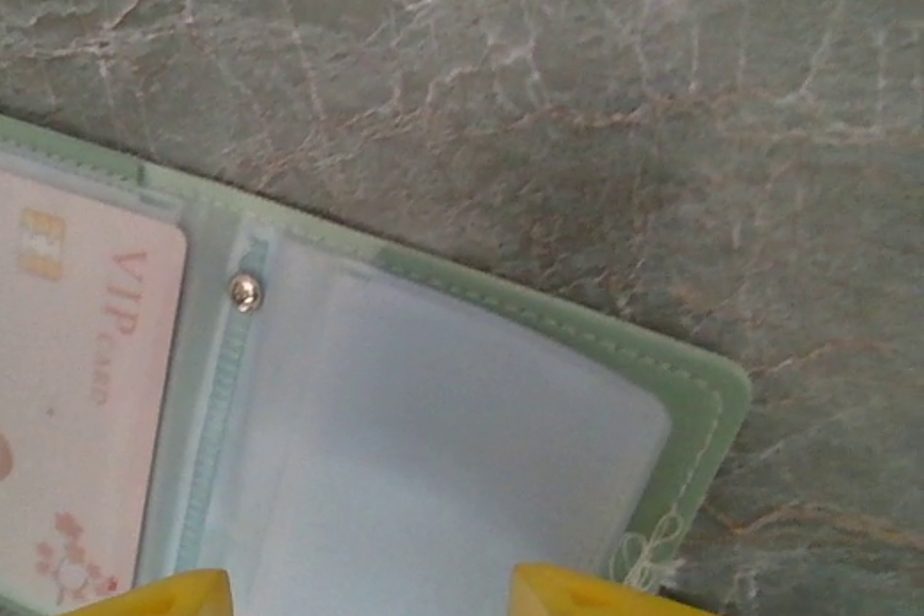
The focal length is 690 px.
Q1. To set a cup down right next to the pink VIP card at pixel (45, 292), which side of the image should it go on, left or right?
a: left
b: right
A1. a

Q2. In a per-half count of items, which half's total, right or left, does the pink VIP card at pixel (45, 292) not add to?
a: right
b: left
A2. a

